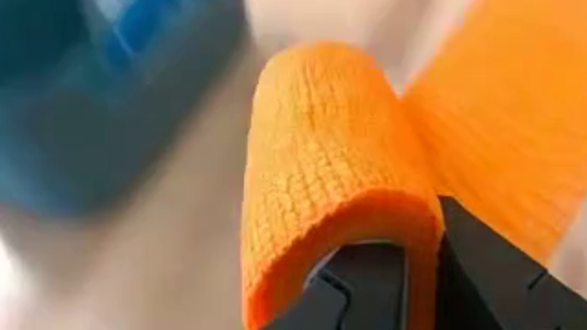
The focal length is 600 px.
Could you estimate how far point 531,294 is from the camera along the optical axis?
0.067m

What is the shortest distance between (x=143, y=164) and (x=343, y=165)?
352 millimetres

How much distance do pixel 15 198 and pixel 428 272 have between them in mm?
380

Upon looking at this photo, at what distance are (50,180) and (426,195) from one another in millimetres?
333

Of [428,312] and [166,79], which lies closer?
[428,312]

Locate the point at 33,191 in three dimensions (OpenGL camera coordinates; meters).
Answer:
(-0.160, -0.016, -0.386)

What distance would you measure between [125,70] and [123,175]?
0.381 ft

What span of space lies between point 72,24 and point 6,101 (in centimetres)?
25.7

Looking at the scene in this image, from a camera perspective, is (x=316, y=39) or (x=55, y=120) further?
(x=316, y=39)

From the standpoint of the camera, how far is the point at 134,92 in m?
0.392

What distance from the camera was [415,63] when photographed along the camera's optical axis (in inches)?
17.76

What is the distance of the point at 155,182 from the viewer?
1.410 feet

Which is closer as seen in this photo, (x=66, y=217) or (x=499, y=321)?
(x=499, y=321)

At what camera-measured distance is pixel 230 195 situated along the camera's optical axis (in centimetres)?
40.4

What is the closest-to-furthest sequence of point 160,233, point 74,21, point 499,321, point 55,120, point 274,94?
point 499,321 → point 274,94 → point 55,120 → point 160,233 → point 74,21

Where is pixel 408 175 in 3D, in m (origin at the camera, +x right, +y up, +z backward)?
(0.018, -0.002, -0.093)

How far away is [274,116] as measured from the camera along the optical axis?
121mm

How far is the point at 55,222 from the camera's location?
0.425m

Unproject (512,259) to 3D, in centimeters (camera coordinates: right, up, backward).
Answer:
(2.9, -1.2, -7.7)

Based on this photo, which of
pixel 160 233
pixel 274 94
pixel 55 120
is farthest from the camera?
pixel 160 233

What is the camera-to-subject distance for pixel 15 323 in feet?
1.232

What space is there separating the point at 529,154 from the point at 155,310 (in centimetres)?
27.5

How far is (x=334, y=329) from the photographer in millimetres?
62
